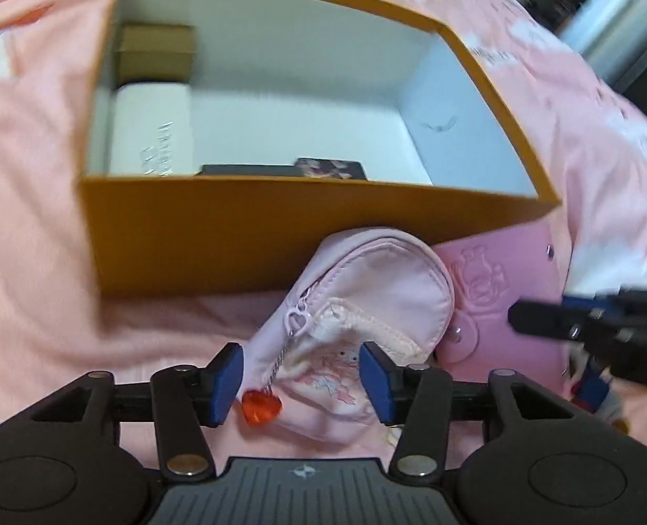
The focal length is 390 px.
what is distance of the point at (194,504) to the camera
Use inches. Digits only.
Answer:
2.0
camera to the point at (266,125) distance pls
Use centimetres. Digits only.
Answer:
32.0
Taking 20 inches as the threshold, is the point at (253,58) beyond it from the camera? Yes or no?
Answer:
no
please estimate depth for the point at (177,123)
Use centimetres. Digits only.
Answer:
24.8
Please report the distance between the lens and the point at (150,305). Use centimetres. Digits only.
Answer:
20.6
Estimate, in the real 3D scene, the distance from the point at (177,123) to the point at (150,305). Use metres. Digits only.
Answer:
0.130
